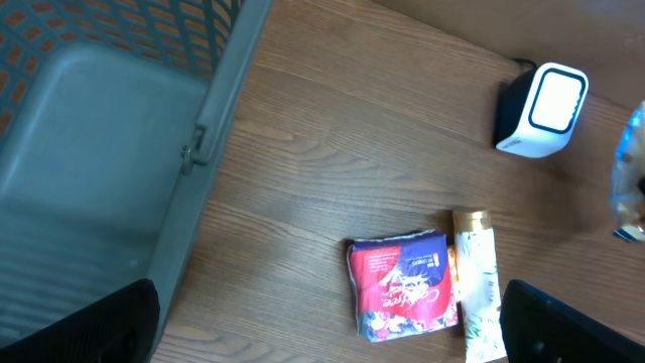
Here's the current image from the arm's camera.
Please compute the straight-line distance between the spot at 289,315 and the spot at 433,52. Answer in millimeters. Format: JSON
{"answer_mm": 461}

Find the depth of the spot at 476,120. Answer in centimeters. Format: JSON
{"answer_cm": 53}

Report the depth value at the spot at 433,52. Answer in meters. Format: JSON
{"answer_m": 0.53}

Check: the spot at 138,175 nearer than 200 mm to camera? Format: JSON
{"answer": false}

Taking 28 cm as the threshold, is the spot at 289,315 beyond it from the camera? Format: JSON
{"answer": true}

